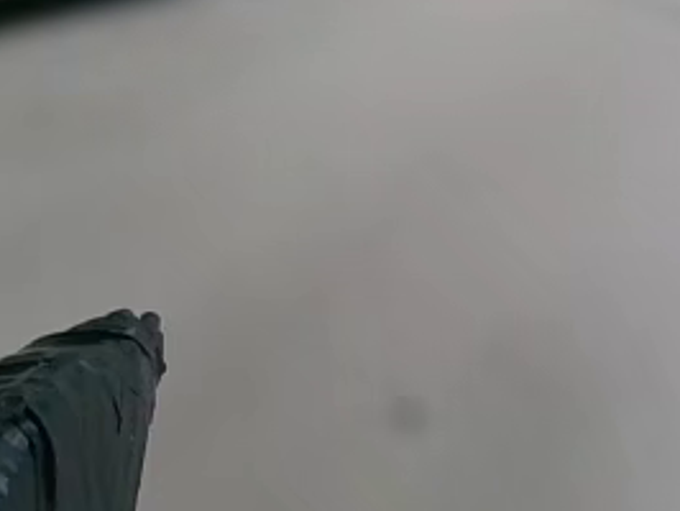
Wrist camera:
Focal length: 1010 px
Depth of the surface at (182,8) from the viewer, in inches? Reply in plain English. Roughly 10.1 inches from the viewpoint.
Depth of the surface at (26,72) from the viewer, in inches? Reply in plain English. Roughly 9.4 inches from the viewpoint.
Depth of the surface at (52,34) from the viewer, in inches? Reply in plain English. Roughly 9.8 inches from the viewpoint.
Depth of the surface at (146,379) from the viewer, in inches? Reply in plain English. Roughly 3.9 inches from the viewpoint.
